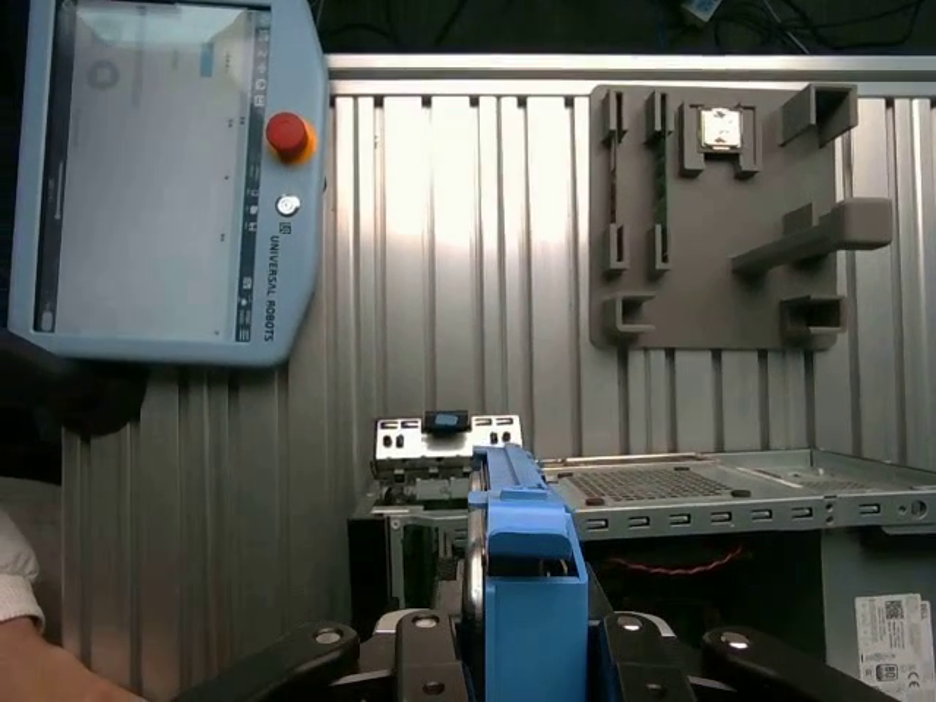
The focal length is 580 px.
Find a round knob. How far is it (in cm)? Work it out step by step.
Location: (290, 138)
Edge pixels: (290, 113), (290, 161)
Span in pixels = 161 - 113 = 48 px
True span ≈ 3.4 cm
Distance = focal length × true span / span in pixels = 580 × 3.4 / 48 = 41.1 cm
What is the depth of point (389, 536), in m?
0.299
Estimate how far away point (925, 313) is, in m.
0.484
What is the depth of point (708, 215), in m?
0.475
